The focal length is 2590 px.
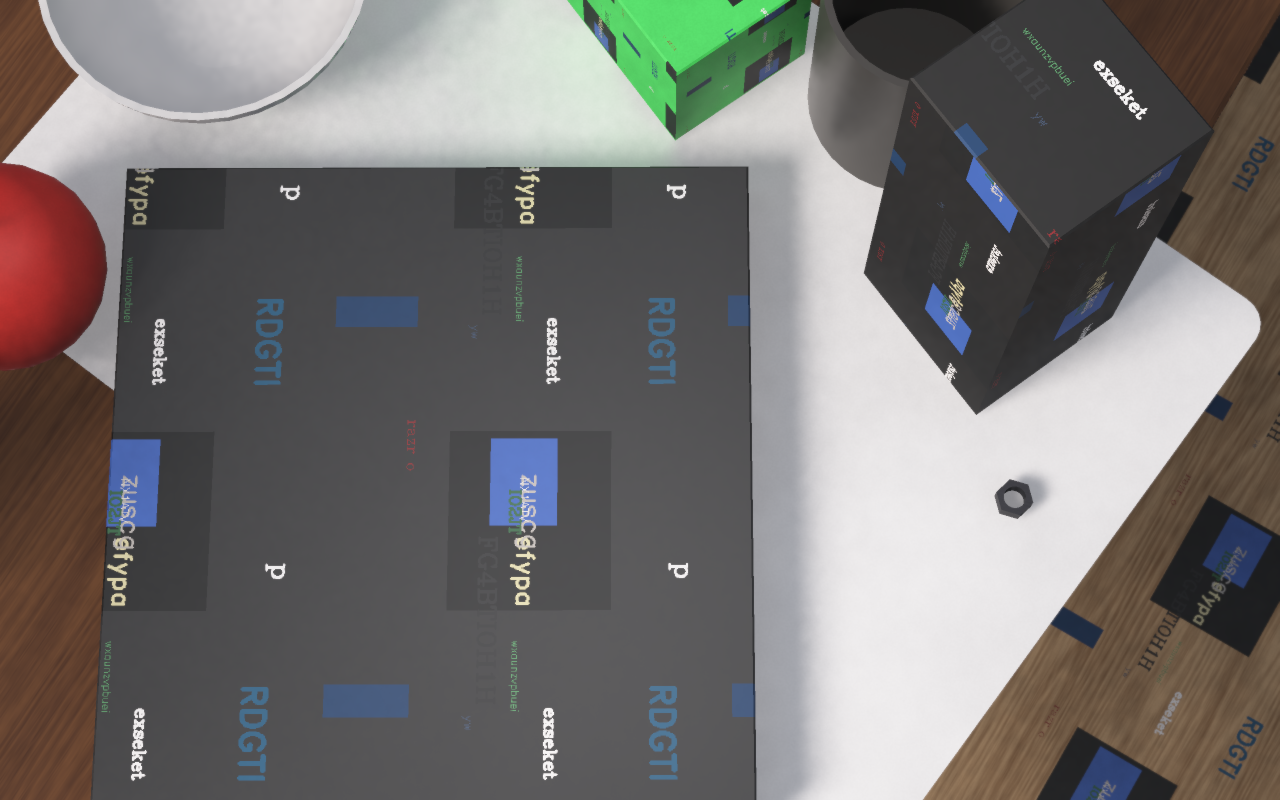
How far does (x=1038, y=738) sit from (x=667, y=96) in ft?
3.294

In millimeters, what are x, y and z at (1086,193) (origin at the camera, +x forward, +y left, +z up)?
(833, -144, 66)

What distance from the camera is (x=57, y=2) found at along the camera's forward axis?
1032 mm

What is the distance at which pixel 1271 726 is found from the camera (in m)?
1.909

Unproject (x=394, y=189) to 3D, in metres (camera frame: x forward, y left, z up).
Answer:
(1.021, 0.097, 0.083)

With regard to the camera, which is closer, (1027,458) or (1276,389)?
(1027,458)

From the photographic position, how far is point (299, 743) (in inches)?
37.84

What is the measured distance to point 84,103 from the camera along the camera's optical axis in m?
1.058

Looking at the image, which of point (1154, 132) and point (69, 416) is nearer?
point (1154, 132)

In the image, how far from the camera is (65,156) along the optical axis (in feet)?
3.450

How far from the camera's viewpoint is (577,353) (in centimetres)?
100.2

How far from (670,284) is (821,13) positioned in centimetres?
12.1

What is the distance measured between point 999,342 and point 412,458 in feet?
0.749

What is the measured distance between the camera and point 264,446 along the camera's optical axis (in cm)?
99.3

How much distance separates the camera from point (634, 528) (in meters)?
0.983

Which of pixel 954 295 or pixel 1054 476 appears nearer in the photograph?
pixel 954 295

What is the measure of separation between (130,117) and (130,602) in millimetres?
208
